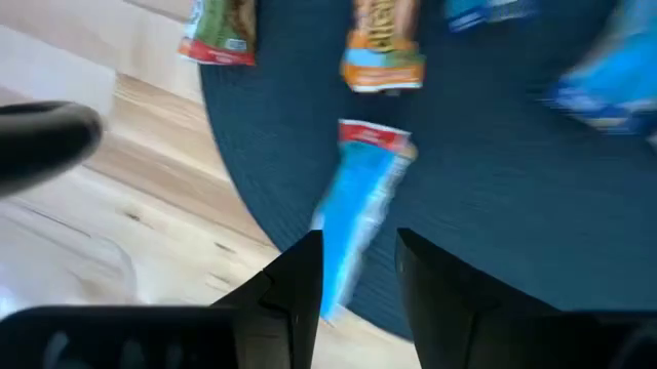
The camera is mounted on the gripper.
### What's the z-distance of the point at column 344, row 105 from the camera? Tell me briefly.
Estimated at 19.8 cm.

### How far does the point at column 616, row 169 sit from the point at column 232, row 98? Answer in a sentence.
I'd say 22.5 cm.

### How far are the point at column 316, row 190 and the point at column 371, row 150 from each other? Tell me briefly.
Close to 4.9 cm.

### The point at column 628, row 274 — depth? Tell me briefly.
Depth: 19.0 cm.

### closer one? the point at column 316, row 190 / the point at column 371, row 150
Answer in a sentence.
It looks like the point at column 371, row 150 is nearer.

### How far off is the point at column 232, row 98 from whoever took this picture? Answer in a sentence.
The depth is 21.2 cm.

### Check whether the distance from the camera to the point at column 616, row 169 exceeds 9.8 cm.
Yes

